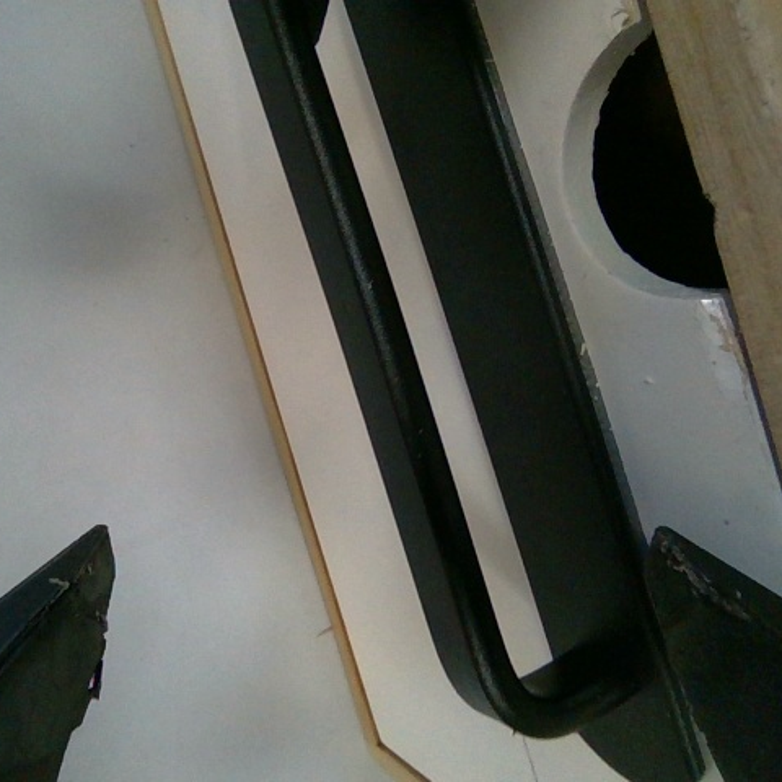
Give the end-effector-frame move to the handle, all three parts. 3.1 cm right, 3.0 cm down, 0.7 cm back
